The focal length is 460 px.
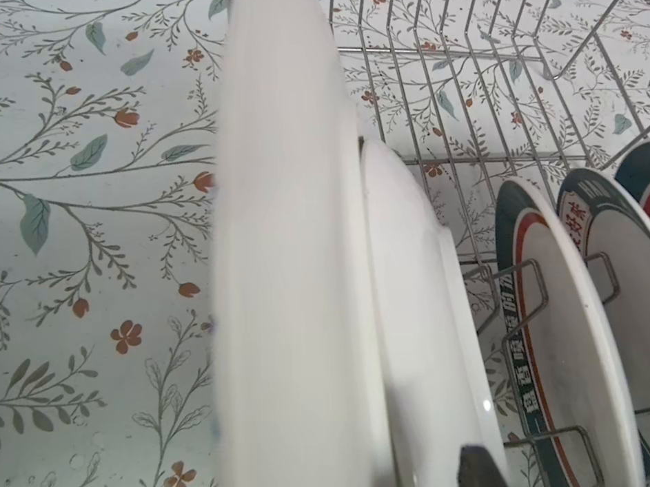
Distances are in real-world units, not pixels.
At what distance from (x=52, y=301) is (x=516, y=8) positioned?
1.594ft

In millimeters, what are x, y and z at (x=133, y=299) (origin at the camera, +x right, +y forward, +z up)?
(-108, 300, -29)

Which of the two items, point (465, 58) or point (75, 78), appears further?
point (465, 58)

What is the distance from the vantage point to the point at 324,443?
0.072 m

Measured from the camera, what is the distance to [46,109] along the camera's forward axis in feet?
1.156

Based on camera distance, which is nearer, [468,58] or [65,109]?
[65,109]

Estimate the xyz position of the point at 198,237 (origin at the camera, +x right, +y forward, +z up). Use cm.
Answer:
(-7.8, 32.1, 0.5)

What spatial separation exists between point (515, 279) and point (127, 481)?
0.771 feet

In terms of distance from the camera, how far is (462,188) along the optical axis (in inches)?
14.09

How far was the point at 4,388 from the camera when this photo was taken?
0.277 metres

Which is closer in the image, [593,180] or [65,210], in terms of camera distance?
[593,180]

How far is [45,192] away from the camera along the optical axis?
0.324m

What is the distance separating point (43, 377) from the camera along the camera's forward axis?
281 mm

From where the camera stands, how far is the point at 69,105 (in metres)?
0.355

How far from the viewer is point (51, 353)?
285 mm

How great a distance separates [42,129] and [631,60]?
21.77 inches

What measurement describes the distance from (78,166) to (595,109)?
442mm

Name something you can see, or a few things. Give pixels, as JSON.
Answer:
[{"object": "largest plate", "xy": [286, 269]}]
